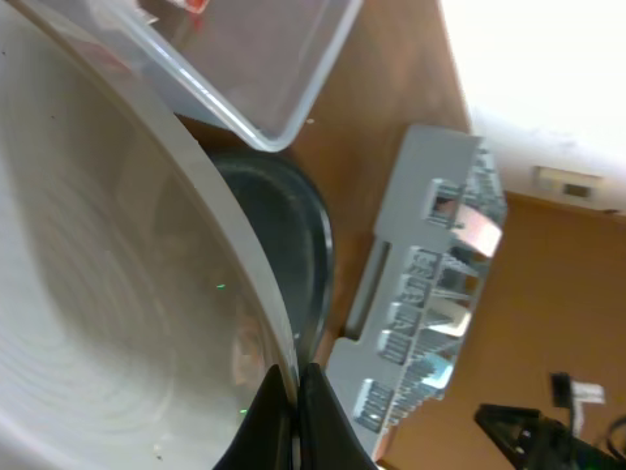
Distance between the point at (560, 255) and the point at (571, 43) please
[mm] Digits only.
683
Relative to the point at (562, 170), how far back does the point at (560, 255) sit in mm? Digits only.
162
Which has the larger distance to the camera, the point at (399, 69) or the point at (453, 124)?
point at (453, 124)
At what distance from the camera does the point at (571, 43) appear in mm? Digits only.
568
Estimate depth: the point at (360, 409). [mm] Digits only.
579
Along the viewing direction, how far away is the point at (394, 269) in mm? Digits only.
581
